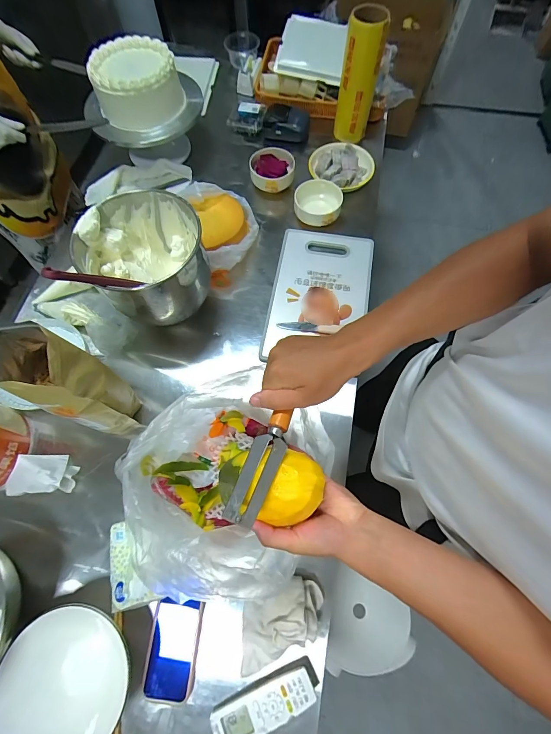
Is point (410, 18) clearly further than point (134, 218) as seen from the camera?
Yes

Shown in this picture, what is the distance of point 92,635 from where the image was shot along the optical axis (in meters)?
0.54

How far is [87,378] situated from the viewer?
1.643ft

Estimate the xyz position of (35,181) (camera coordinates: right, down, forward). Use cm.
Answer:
(-71.1, -55.1, 97.6)

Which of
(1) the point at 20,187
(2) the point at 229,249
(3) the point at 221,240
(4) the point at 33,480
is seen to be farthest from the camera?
(1) the point at 20,187

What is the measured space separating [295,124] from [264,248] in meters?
0.40

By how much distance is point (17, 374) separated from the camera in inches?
20.68

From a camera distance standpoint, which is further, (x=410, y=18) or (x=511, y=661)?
(x=410, y=18)

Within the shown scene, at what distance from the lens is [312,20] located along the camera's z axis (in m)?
0.99

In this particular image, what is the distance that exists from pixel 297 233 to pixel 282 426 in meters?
0.63

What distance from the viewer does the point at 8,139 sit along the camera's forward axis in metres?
0.77

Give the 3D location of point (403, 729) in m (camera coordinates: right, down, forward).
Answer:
(0.436, 1.241, 1.127)

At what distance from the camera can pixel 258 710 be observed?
19.64 inches

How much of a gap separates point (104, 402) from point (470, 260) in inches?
22.02

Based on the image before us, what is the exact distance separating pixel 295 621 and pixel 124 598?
0.27 meters

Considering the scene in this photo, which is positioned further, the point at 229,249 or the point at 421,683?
the point at 421,683

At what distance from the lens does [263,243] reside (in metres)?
0.85

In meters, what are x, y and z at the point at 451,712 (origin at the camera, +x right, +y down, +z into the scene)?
(0.609, 1.199, 1.144)

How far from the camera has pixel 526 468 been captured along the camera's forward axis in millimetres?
269

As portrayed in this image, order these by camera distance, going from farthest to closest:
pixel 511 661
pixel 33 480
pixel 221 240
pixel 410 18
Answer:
pixel 410 18
pixel 221 240
pixel 33 480
pixel 511 661

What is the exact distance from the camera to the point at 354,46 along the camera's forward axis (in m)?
0.78

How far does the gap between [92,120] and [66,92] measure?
0.680 feet

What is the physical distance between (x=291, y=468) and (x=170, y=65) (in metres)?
0.94
